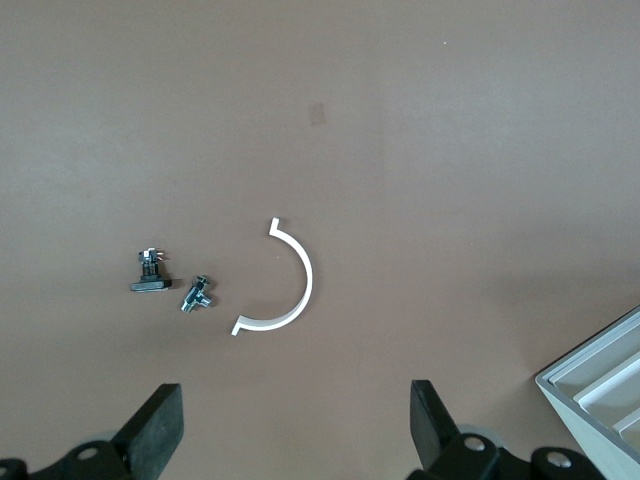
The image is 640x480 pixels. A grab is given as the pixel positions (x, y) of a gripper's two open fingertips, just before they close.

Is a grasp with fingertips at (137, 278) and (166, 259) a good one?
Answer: No

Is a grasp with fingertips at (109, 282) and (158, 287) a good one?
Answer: No

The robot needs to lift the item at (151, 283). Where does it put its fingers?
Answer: [[128, 278], [178, 283]]

